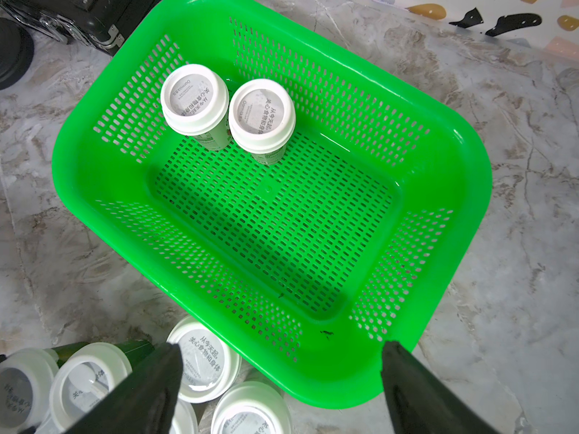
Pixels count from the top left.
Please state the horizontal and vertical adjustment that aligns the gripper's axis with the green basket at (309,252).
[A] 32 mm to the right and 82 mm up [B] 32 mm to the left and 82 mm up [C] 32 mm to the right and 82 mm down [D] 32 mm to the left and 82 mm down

[C]

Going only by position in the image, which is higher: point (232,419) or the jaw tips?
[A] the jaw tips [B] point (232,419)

[A]

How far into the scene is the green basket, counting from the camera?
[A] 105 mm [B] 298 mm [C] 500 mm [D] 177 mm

[B]

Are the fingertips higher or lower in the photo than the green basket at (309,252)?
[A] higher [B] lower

[B]

